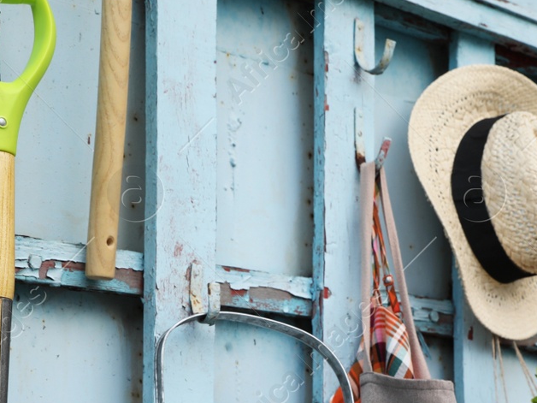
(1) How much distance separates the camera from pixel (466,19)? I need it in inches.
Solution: The depth is 80.3 in.
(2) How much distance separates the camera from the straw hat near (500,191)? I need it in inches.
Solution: The depth is 76.2 in.
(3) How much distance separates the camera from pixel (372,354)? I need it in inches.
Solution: The depth is 73.9 in.
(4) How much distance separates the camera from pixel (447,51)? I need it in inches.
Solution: The depth is 83.0 in.
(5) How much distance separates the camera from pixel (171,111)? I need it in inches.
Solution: The depth is 69.7 in.
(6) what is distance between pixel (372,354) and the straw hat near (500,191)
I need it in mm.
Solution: Roughly 250 mm.
